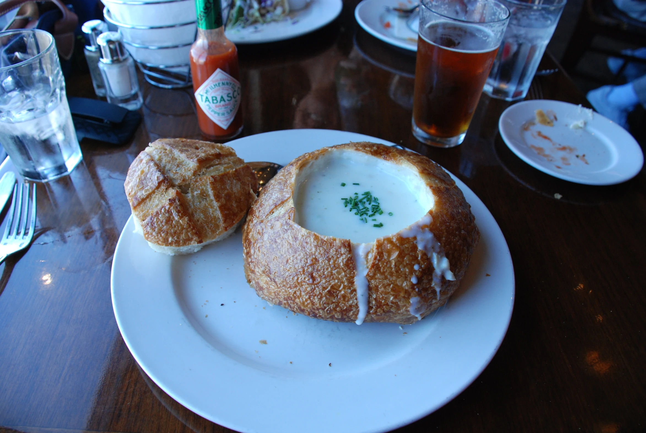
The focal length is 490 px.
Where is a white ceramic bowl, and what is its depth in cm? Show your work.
Position in the image: (155, 33)
Edges: (105, 19), (194, 37)
Apparent span = √((194 - 105)² + (37 - 19)²) = 91 px
Physical span ≈ 10.5 cm
Depth = focal length × physical span / apparent span = 490 × 10.5 / 91 = 56.5 cm
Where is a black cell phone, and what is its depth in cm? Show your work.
Position in the image: (103, 121)
Edges: (70, 110), (136, 130)
Apparent span = √((136 - 70)² + (130 - 110)²) = 69 px
Physical span ≈ 7.2 cm
Depth = focal length × physical span / apparent span = 490 × 7.2 / 69 = 51.1 cm
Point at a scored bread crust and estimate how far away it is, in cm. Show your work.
Position in the image: (331, 258)
Edges: (244, 256), (476, 243)
Apparent span = √((476 - 244)² + (256 - 243)²) = 232 px
Physical span ≈ 16.8 cm
Depth = focal length × physical span / apparent span = 490 × 16.8 / 232 = 35.5 cm
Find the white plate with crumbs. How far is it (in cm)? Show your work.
Position in the image: (570, 142)
Edges: (499, 120), (641, 165)
Apparent span = √((641 - 499)² + (165 - 120)²) = 149 px
Physical span ≈ 15.7 cm
Depth = focal length × physical span / apparent span = 490 × 15.7 / 149 = 51.6 cm
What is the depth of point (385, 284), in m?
0.34
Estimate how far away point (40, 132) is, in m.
0.45
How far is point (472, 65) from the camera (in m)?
0.47
